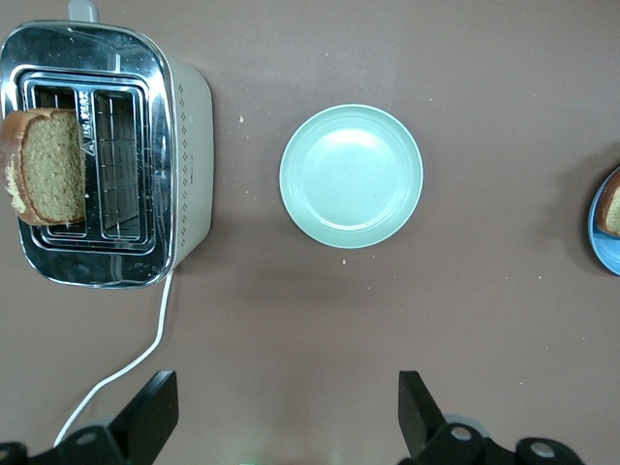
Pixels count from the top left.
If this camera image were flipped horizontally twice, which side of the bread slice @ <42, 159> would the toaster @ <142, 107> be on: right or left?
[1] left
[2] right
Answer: [2] right
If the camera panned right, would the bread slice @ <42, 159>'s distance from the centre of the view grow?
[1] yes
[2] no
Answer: [1] yes
